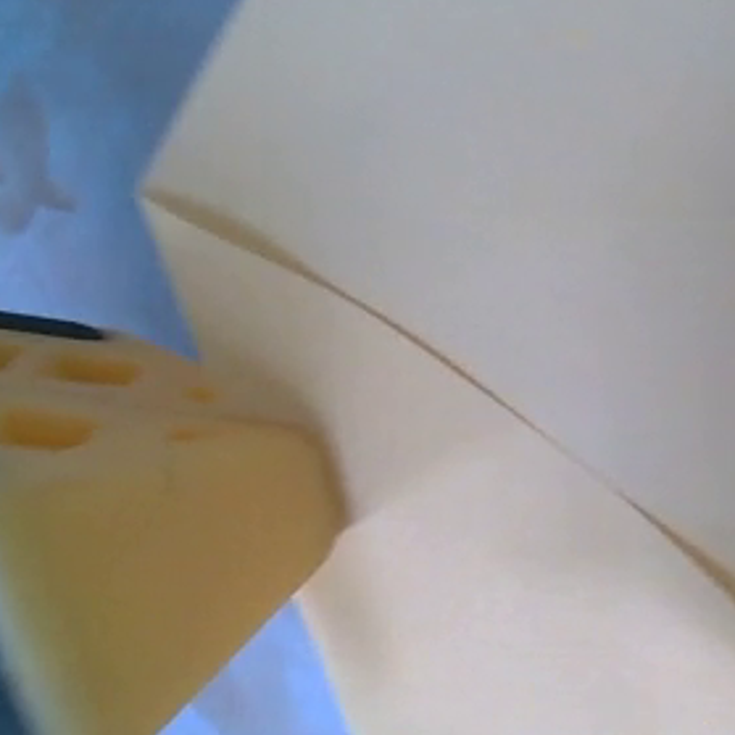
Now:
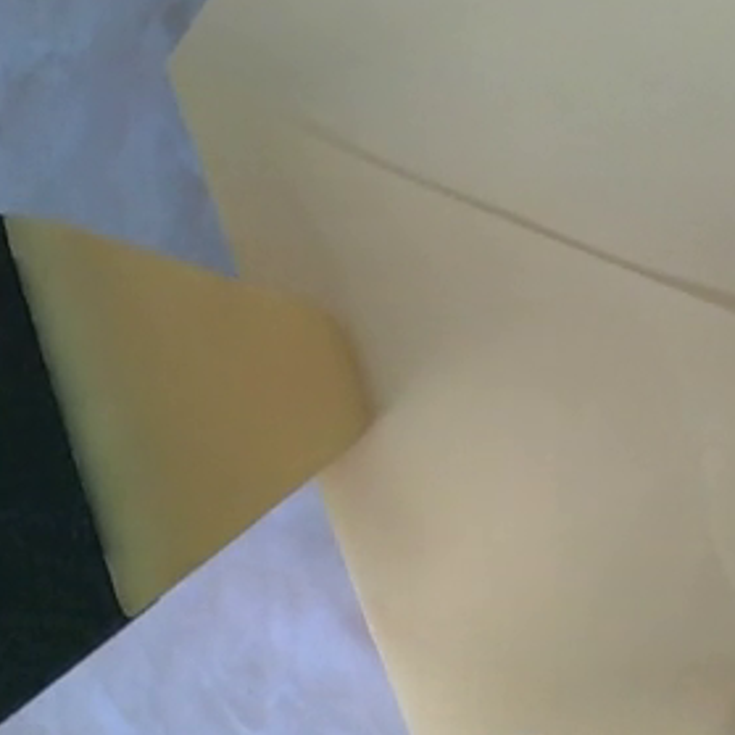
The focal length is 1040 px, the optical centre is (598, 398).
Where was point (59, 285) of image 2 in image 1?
moved
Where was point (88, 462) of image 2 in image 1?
moved
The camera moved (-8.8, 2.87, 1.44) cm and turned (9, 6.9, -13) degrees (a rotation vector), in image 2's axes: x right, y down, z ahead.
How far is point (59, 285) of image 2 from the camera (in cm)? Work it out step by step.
Match in image 1: it moved, so can't triangulate
Depth: about 8.2 cm
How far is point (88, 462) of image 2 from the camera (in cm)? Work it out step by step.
Match in image 1: it moved, so can't triangulate
Depth: about 8.1 cm
